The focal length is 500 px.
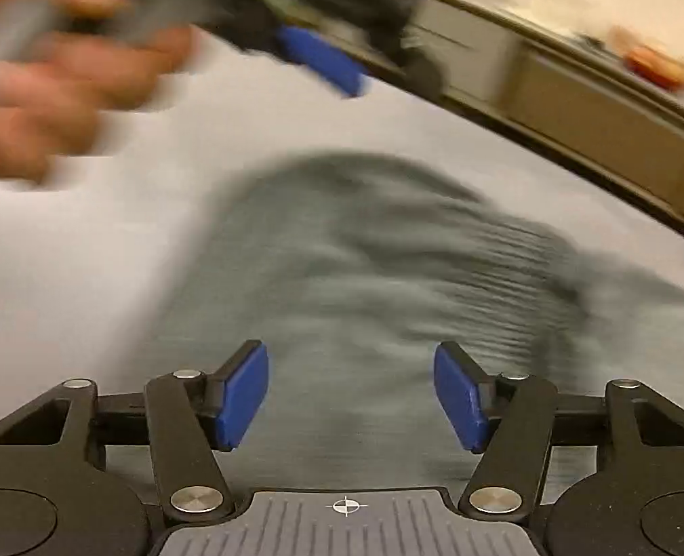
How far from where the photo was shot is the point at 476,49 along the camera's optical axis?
125.3cm

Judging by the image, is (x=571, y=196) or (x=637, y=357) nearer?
(x=637, y=357)

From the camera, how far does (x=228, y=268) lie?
241 mm

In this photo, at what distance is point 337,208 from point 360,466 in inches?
6.27

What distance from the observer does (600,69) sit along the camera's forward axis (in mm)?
1075

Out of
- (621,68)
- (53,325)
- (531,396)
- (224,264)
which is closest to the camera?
(531,396)

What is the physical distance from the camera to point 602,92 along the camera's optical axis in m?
1.10

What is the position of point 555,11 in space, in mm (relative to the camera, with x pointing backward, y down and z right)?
(-1175, -740, 598)

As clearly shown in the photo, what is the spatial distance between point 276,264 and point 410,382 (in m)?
0.09

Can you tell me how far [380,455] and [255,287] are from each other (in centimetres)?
9.9

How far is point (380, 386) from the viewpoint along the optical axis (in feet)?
0.68

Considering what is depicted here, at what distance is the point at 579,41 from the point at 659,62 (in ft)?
0.76

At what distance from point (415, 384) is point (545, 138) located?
1256 mm

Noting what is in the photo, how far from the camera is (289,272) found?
9.73 inches

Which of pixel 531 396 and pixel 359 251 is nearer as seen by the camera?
pixel 531 396

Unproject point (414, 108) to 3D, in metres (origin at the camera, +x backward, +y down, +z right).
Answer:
(-0.420, -0.147, 0.063)

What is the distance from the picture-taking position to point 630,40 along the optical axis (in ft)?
3.66

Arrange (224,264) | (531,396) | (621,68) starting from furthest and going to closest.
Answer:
(621,68), (224,264), (531,396)

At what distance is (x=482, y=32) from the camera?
1.22 meters

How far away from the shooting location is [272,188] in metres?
0.30

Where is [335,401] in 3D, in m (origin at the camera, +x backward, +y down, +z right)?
(-0.199, 0.050, -0.003)

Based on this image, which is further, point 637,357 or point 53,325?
point 637,357

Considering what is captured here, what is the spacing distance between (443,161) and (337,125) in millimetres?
85
